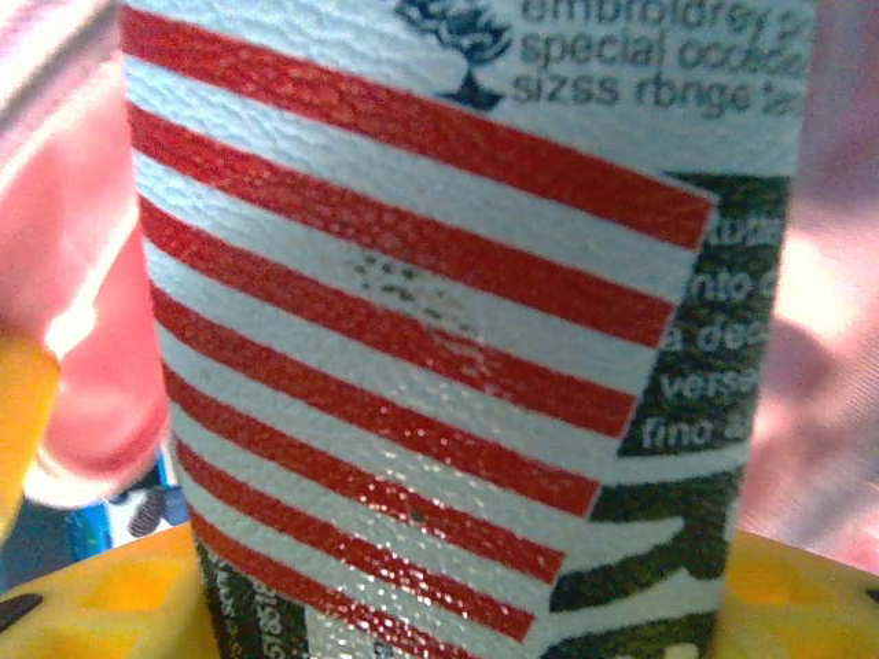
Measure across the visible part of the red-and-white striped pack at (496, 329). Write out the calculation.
True size ≈ 5.7 cm
Endpoints: (160, 329), (765, 329)
Size in pixels = 765 − 160 = 605 px
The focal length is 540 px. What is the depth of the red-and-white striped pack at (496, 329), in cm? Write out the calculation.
Distance from the camera = focal length × true size ÷ size in pixels = 540 × 5.7 ÷ 605 = 5.1 cm
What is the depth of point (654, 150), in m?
0.043
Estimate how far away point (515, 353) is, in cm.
4.7
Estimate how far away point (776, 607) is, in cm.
5.9
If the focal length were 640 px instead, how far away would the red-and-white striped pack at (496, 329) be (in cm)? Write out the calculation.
Distance from the camera = focal length × true size ÷ size in pixels = 640 × 5.7 ÷ 605 = 6.0 cm
